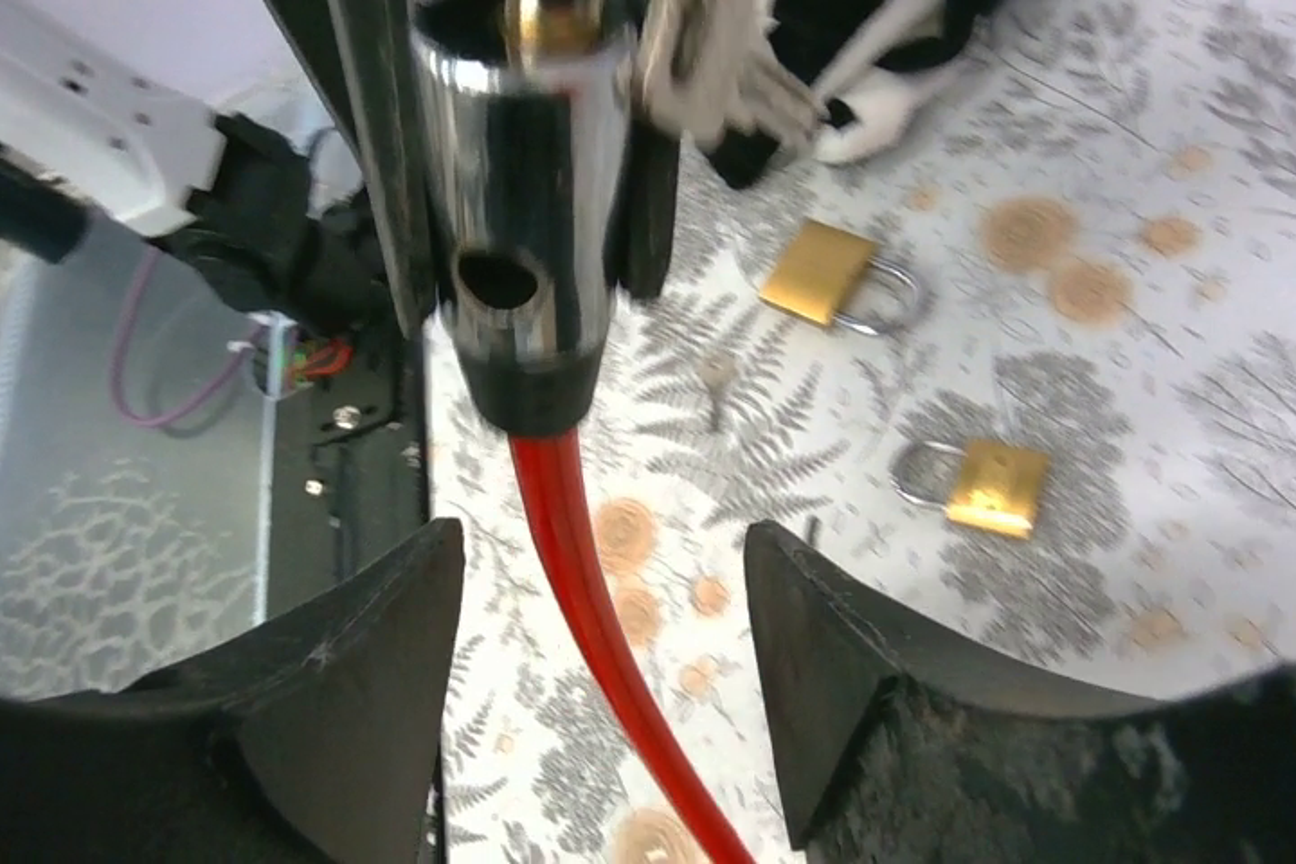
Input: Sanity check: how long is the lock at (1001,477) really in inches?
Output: roughly 2.3 inches
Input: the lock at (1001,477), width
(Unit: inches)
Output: roughly 1.4 inches
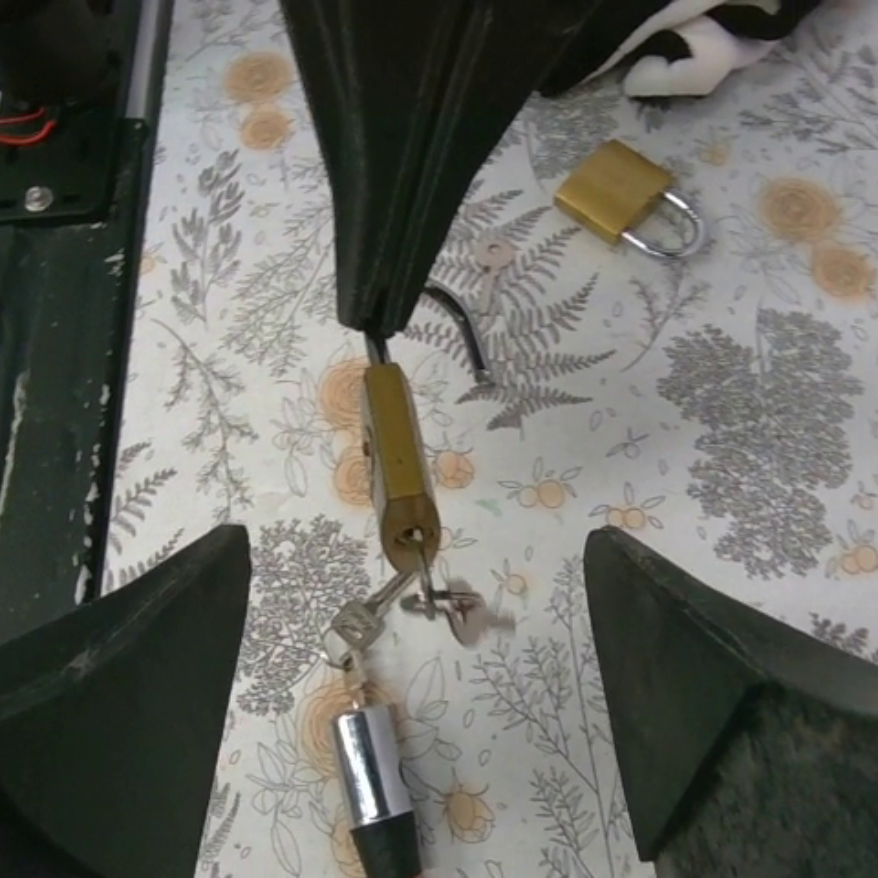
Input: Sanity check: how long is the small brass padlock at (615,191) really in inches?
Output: roughly 2.8 inches
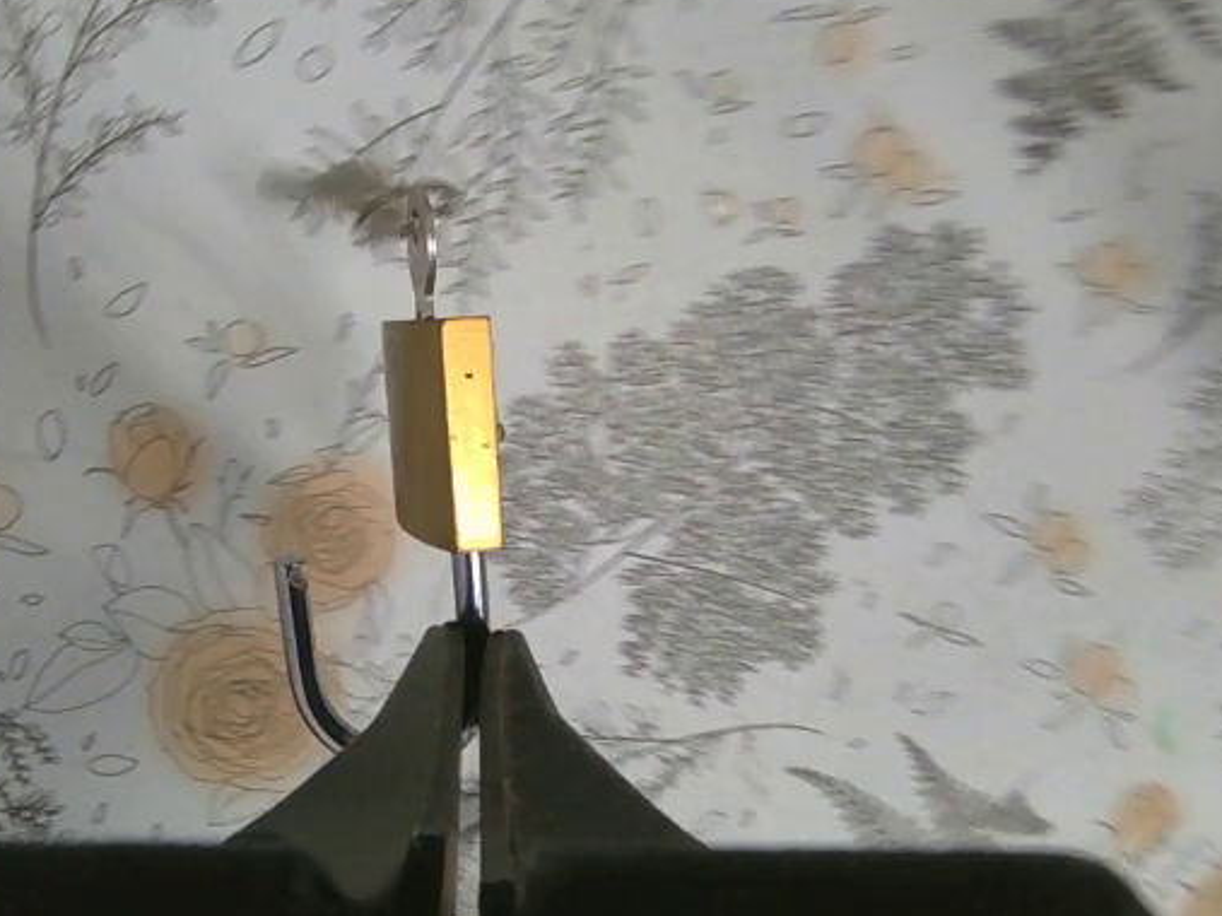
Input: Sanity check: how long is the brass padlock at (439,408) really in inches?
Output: roughly 1.2 inches
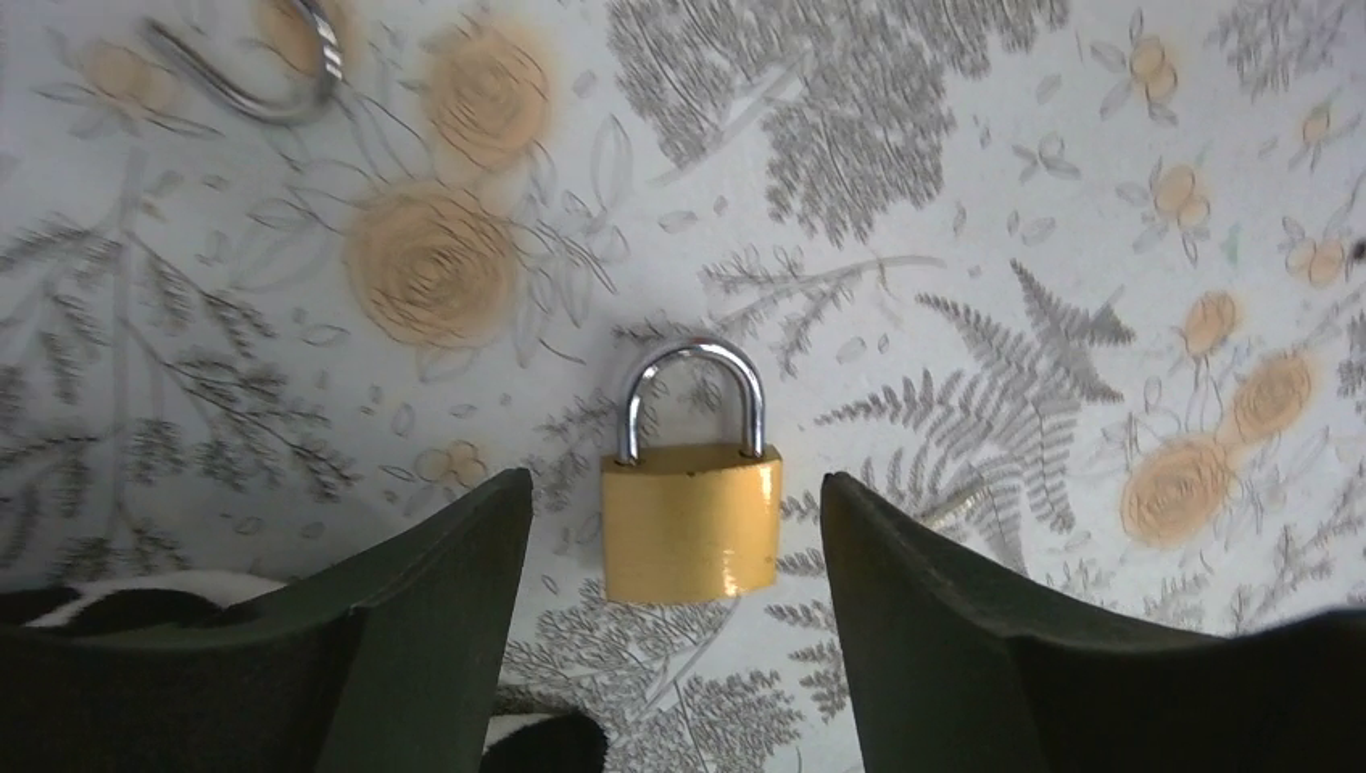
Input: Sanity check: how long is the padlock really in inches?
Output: roughly 2.8 inches
